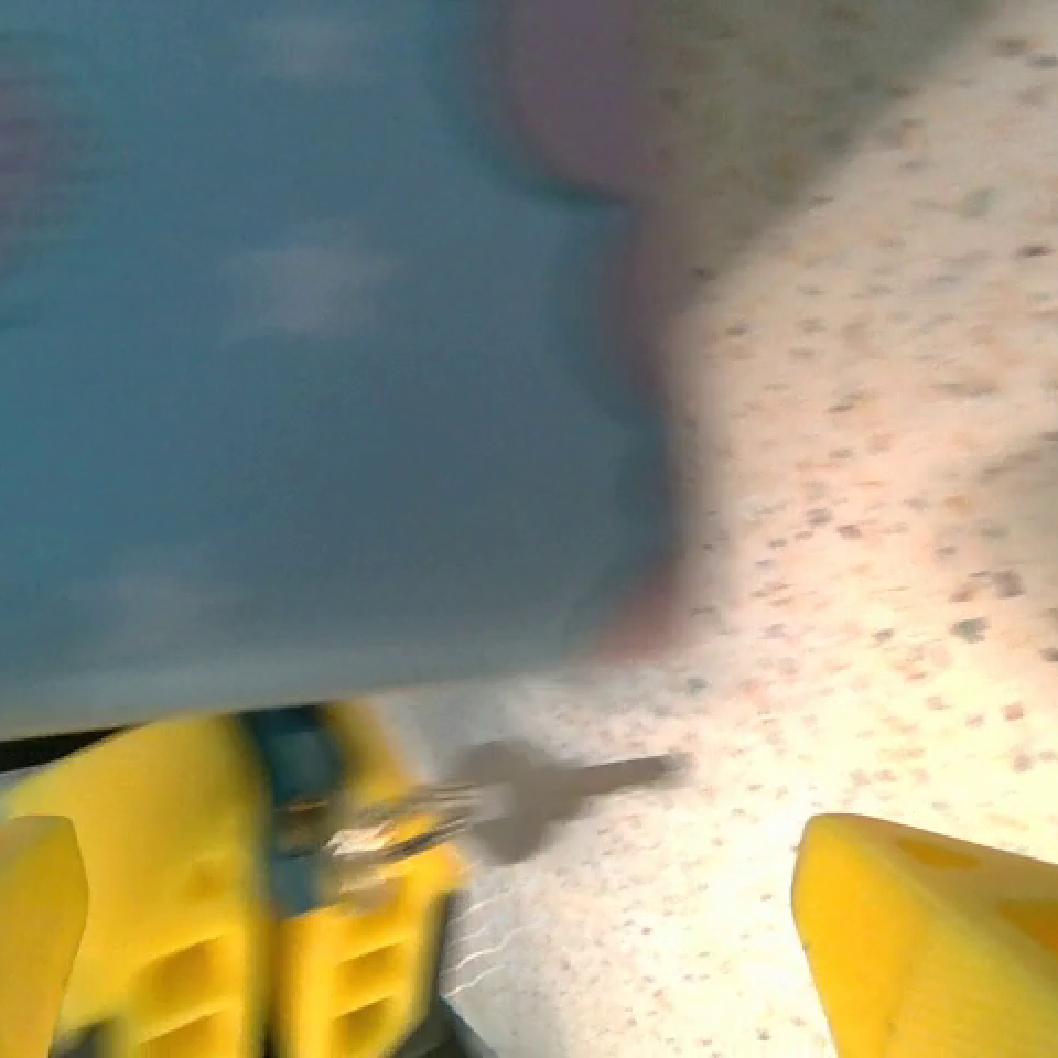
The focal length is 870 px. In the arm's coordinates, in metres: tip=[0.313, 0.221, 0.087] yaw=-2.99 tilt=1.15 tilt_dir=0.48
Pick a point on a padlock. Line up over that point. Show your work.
Padlock: pixel (298, 776)
Spot straight below the gripper: (952, 618)
Offset right in the image ≈ -0.018 m
Offset up in the image ≈ -0.002 m
Image right, in the arm's axes = (cos(yaw), sin(yaw)) = (cos(-2.99), sin(-2.99)) = (-0.989, -0.151)
Image up, in the arm's axes = (-sin(yaw), cos(yaw)) = (0.151, -0.989)
Move = offset right · image right + offset up · image up = -0.018 · (-0.989, -0.151) + (-0.002) · (0.151, -0.989) = (0.017, 0.005) m
New position = tip + move = (0.313, 0.221) + (0.017, 0.005) = (0.330, 0.226) m
Length of the move = √(0.017² + 0.005²) = 0.018 m
Lined up already (within 0.02 m)? 0.018 < 0.02, so yes
